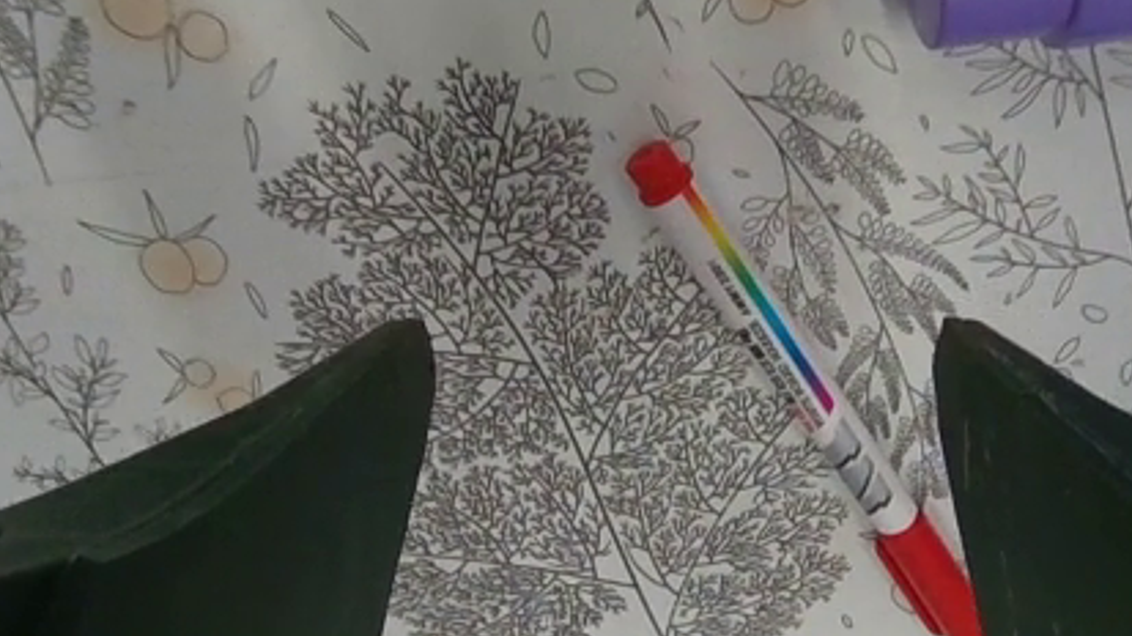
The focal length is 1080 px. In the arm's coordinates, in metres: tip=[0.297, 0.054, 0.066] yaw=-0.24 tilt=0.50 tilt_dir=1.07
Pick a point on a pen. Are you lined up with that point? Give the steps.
Pen: pixel (919, 560)
Going straight down, the gripper lands at: (649, 217)
Offset right in the image ≈ 0.058 m
Offset up in the image ≈ -0.086 m
Image right, in the arm's axes = (cos(yaw), sin(yaw)) = (cos(-0.24), sin(-0.24)) = (0.971, -0.238)
Image up, in the arm's axes = (-sin(yaw), cos(yaw)) = (0.238, 0.971)
Move = offset right · image right + offset up · image up = 0.058 · (0.971, -0.238) + (-0.086) · (0.238, 0.971) = (0.036, -0.097) m
New position = tip + move = (0.297, 0.054) + (0.036, -0.097) = (0.333, -0.043) m
Length of the move = √(0.036² + (-0.097)²) = 0.103 m
Lined up (within 0.02 m)? 0.103 ≥ 0.02, so no
